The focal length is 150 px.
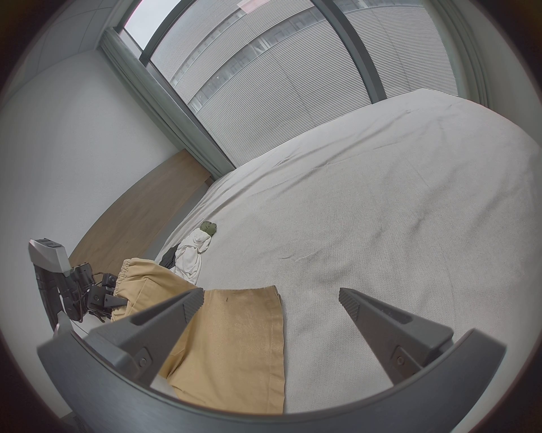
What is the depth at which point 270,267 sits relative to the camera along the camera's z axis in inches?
11.09

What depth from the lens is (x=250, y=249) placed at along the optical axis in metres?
0.359

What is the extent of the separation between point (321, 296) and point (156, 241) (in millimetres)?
1141

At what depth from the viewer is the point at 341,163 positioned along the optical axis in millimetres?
388

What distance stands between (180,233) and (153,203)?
0.370 metres

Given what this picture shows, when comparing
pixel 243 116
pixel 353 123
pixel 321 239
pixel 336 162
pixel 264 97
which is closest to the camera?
pixel 321 239

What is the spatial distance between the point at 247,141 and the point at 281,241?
46.41 inches

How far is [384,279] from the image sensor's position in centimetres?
14.6

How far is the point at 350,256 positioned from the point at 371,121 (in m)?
0.639

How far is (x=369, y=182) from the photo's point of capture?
27.5 centimetres

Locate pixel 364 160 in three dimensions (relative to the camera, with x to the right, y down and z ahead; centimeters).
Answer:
(25.1, -15.3, 33.6)

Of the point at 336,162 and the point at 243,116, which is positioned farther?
the point at 243,116

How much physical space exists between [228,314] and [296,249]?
189 millimetres

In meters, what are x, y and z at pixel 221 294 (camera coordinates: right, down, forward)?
(-0.109, 0.172, 0.294)

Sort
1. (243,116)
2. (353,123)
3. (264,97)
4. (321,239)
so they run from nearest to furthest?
1. (321,239)
2. (353,123)
3. (264,97)
4. (243,116)

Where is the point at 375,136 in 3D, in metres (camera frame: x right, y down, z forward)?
(0.349, -0.266, 0.381)

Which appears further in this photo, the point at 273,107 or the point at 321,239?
the point at 273,107

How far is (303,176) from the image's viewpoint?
0.452 meters

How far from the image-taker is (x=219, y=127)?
117.3 centimetres

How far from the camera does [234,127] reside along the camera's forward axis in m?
1.148

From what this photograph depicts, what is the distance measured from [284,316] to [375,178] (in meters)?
0.324

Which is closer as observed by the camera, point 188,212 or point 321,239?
point 321,239

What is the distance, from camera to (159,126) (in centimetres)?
108.2
